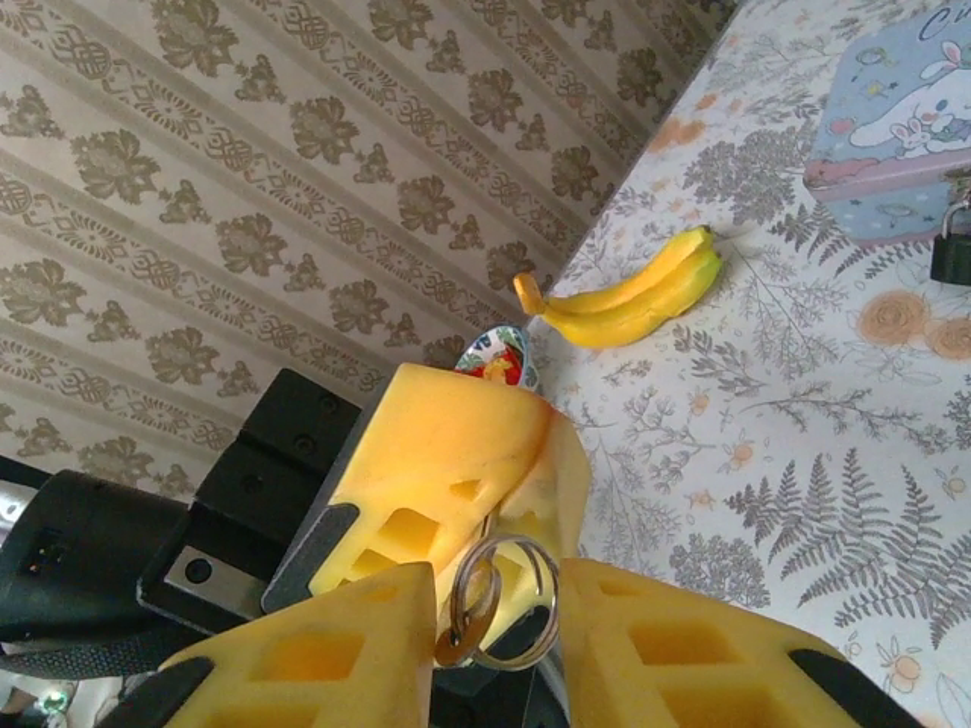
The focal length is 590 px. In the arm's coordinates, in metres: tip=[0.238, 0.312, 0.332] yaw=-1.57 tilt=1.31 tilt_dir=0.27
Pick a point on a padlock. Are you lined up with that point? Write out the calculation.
Padlock: pixel (942, 269)
Where the gripper would land if lowered straight down: (509, 593)
Error right in the picture ≈ 0.100 m
Error up in the picture ≈ 0.247 m
Picture right, in the arm's axes = (cos(yaw), sin(yaw)) = (cos(-1.57), sin(-1.57)) = (0.001, -1.000)
Picture up, in the arm's axes = (-sin(yaw), cos(yaw)) = (1.000, 0.001)
Move = error right · picture right + error up · picture up = 0.100 · (0.001, -1.000) + 0.247 · (1.000, 0.001) = (0.247, -0.100) m
New position = tip + move = (0.238, 0.312) + (0.247, -0.100) = (0.485, 0.212) m
Distance to move = √(0.247² + (-0.100)²) = 0.266 m
Lined up (within 0.02 m)? 0.266 ≥ 0.02, so no
